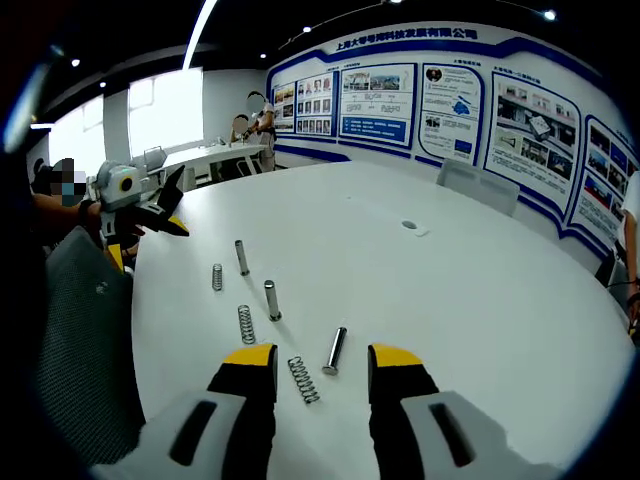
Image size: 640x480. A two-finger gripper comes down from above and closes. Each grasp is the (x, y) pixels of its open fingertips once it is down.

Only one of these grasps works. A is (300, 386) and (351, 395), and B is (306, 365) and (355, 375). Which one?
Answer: B

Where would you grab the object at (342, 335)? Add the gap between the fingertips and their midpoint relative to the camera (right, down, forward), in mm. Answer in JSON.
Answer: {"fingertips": [[321, 347], [351, 354]], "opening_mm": 33, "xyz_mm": [14, 115, 212]}

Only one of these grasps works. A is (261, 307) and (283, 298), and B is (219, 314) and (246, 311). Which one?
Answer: A

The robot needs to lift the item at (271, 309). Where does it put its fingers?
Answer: [[258, 304], [286, 301]]

